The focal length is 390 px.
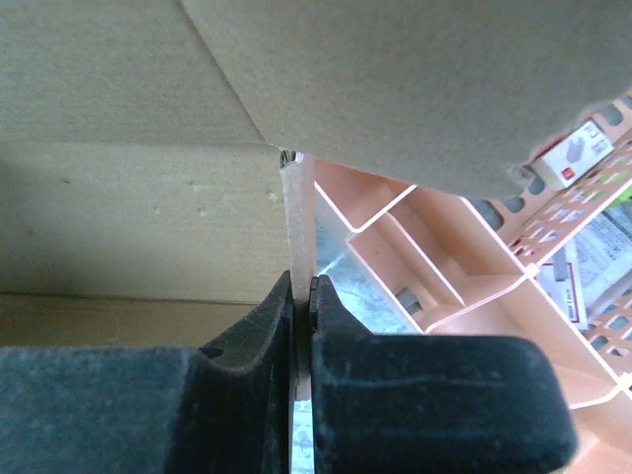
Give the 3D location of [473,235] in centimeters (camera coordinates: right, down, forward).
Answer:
(9.4, 0.1, 24.3)

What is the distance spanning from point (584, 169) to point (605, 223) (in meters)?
0.05

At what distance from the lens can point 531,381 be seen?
3.4cm

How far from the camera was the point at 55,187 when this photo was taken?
15.5cm

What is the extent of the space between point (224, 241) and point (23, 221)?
87 mm

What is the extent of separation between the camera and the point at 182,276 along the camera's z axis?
0.17 m

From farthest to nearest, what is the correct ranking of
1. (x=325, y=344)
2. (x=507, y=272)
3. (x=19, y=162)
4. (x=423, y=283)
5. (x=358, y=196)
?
(x=358, y=196)
(x=423, y=283)
(x=507, y=272)
(x=19, y=162)
(x=325, y=344)

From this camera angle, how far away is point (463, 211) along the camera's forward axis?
0.756 ft

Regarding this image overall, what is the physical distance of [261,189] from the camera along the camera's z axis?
0.15m

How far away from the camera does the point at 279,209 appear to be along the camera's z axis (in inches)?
6.10

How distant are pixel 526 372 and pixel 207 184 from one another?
13.7 centimetres

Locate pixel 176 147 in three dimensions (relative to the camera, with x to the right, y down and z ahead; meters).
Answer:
(-0.054, -0.032, 0.143)

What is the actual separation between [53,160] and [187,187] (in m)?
0.05

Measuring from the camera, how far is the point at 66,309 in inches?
7.03

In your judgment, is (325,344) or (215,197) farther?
(215,197)

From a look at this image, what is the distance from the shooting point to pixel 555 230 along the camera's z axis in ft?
0.81

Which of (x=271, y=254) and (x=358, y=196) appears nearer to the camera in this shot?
(x=271, y=254)

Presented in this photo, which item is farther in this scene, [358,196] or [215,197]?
[358,196]

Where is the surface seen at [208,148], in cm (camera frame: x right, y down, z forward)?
(-4.3, -3.2, 14.4)

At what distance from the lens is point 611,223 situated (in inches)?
11.88

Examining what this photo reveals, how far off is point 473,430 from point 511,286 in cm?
21.0

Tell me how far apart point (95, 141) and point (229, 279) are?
0.08 metres

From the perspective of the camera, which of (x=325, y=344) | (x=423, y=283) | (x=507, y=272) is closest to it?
(x=325, y=344)
